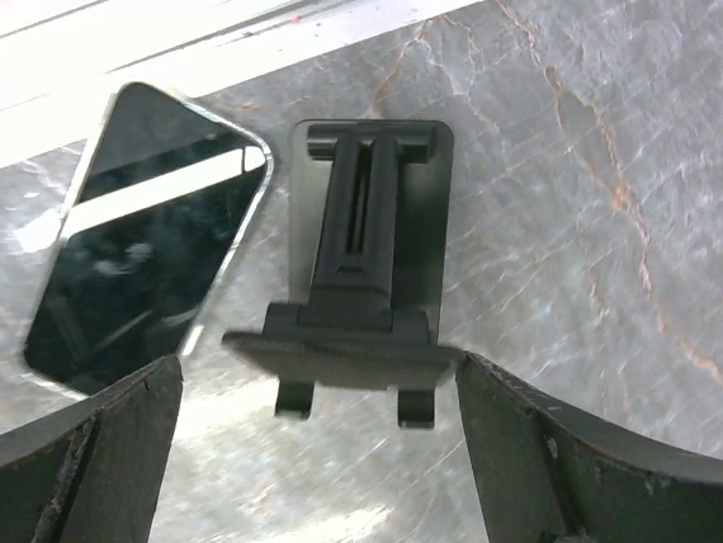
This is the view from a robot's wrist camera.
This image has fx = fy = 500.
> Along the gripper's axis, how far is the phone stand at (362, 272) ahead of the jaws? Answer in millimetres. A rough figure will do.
24mm
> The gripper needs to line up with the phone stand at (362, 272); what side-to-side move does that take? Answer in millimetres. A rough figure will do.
right 13mm
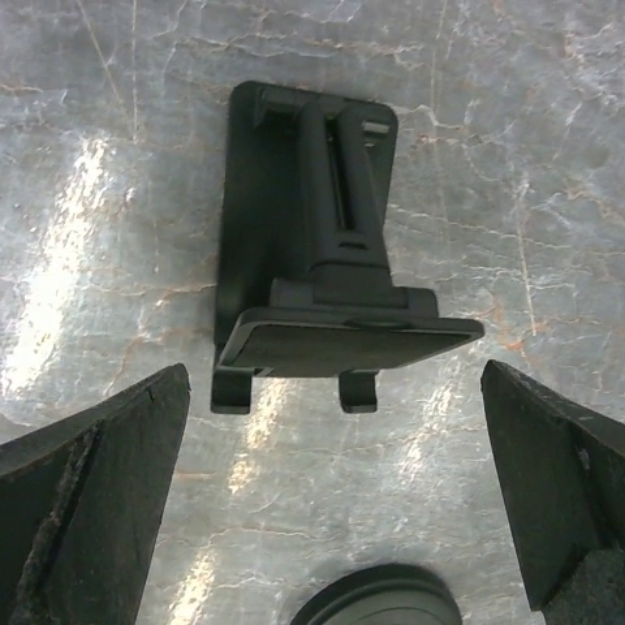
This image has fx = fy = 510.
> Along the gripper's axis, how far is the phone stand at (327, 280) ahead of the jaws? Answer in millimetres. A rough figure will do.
18mm
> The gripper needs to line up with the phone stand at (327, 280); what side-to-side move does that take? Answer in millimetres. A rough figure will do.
left 2mm
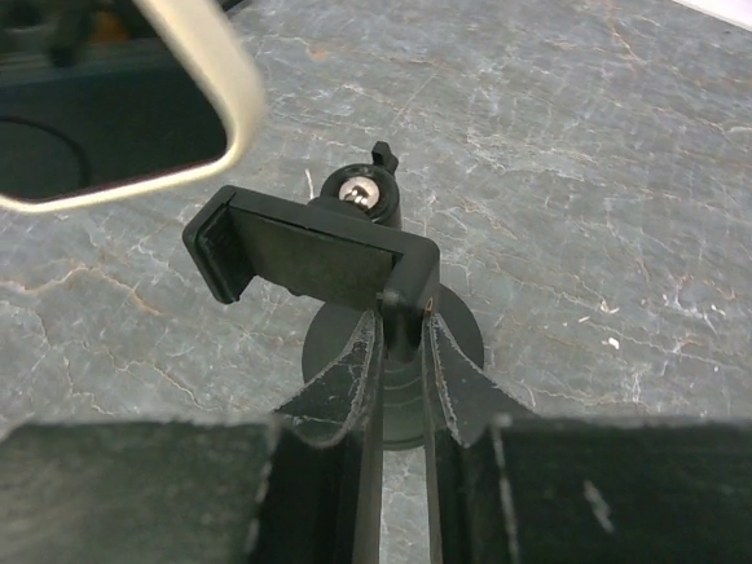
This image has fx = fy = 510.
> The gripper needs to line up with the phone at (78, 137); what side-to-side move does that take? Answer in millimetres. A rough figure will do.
left 60mm
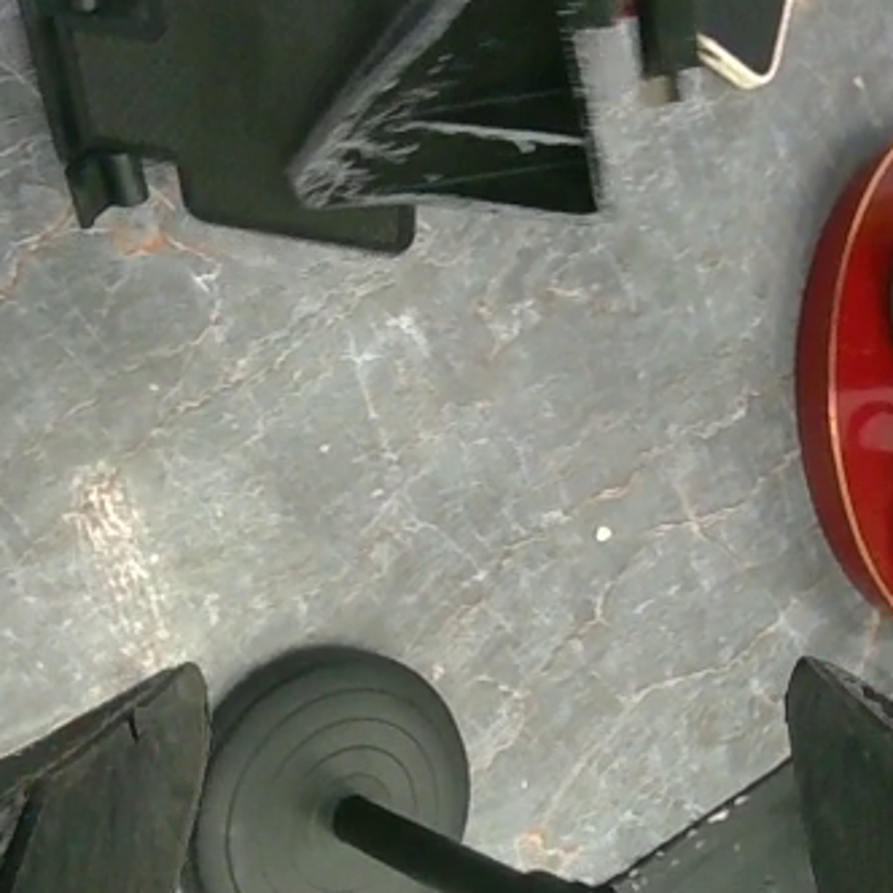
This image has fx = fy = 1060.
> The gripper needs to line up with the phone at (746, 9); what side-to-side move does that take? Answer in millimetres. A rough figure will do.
right 110mm
